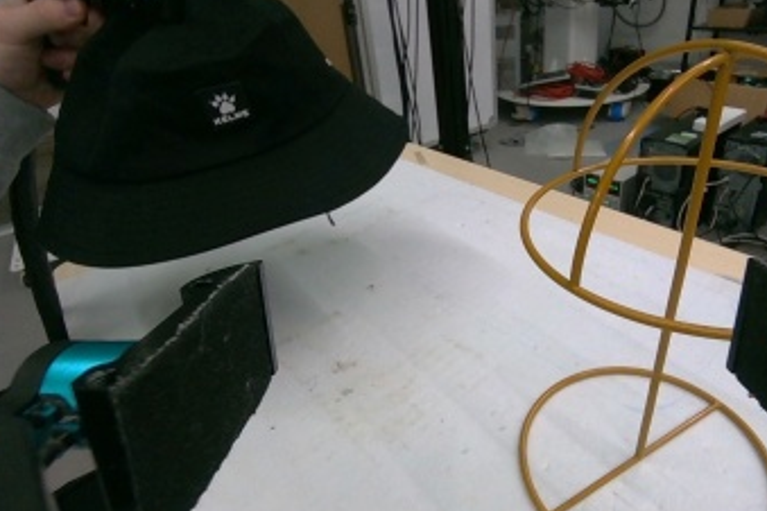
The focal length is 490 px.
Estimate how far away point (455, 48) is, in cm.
148.3
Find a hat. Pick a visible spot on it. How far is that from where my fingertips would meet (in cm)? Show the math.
Where the fingertips would meet: pixel (486, 288), depth ≈ 11.2 cm
Hat: pixel (222, 139), depth ≈ 34.4 cm
Forward = object depth - fingertip depth = 34.4 - 11.2 = 23.2 cm
Right of the fingertips ≈ -16.6 cm
Down from the fingertips ≈ -9.1 cm
Distance = sqrt(forward^2 + right^2 + down^2) = sqrt(23.2^2 + (-16.6)^2 + (-9.1)^2) = 29.9 cm
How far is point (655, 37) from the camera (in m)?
3.25
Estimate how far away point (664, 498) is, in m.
0.30
